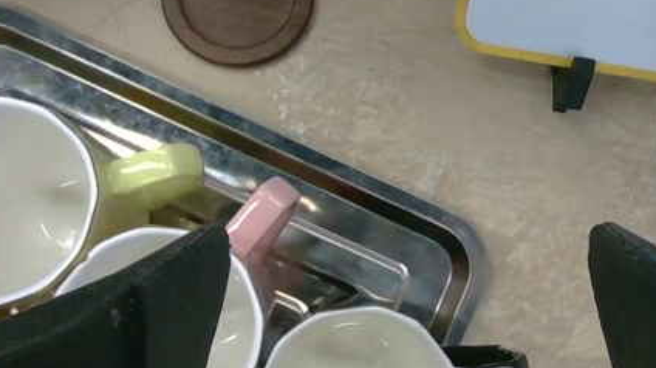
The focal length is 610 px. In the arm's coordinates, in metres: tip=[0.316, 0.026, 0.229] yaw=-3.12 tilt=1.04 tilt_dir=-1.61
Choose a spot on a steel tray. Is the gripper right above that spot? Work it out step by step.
Steel tray: pixel (389, 206)
Spot straight below the gripper: (372, 249)
Offset right in the image ≈ 0.009 m
Offset up in the image ≈ 0.025 m
Image right, in the arm's axes = (cos(yaw), sin(yaw)) = (cos(-3.12), sin(-3.12)) = (-1.000, -0.022)
Image up, in the arm's axes = (-sin(yaw), cos(yaw)) = (0.022, -1.000)
Move = offset right · image right + offset up · image up = 0.009 · (-1.000, -0.022) + 0.025 · (0.022, -1.000) = (-0.008, -0.025) m
Goal = tip + move = (0.316, 0.026) + (-0.008, -0.025) = (0.308, 0.001) m
Length of the move = √((-0.008)² + (-0.025)²) = 0.026 m
Lined up (within 0.02 m)? 0.026 ≥ 0.02, so no
